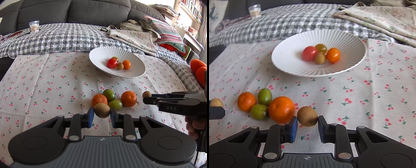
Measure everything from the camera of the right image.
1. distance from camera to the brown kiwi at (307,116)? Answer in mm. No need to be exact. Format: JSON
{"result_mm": 135}
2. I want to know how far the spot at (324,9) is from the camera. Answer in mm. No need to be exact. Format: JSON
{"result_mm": 550}
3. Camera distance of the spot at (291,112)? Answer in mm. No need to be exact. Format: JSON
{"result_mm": 180}
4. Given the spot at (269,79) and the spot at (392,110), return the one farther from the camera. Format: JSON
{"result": "spot at (269,79)"}
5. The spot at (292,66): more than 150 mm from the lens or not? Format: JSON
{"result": true}
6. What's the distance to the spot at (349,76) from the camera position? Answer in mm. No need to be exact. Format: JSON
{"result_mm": 256}
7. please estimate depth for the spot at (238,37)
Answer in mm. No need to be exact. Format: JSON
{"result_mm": 481}
